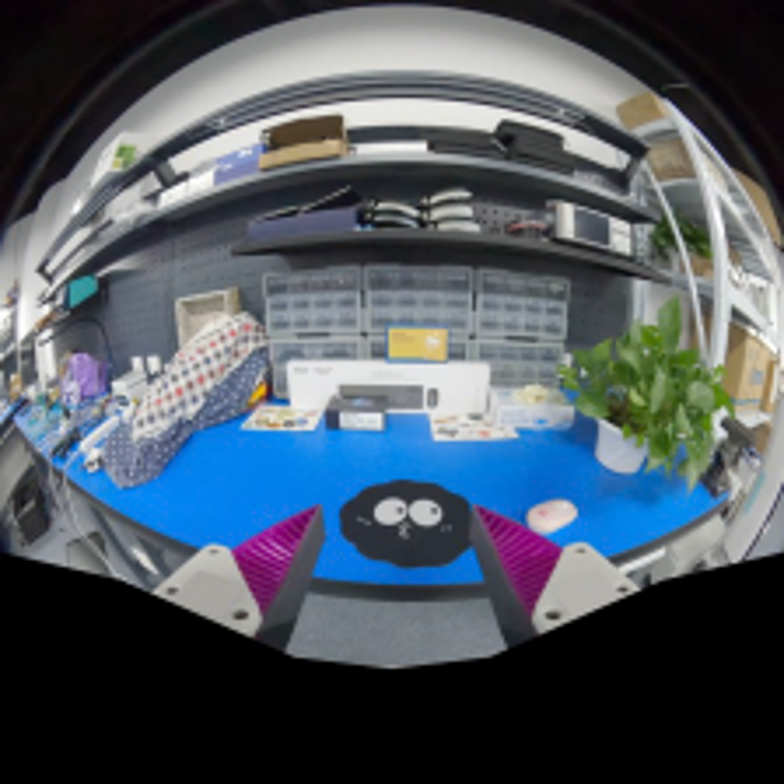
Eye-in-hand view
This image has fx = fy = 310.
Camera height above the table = 14 inches.
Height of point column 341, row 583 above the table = 0 inches.
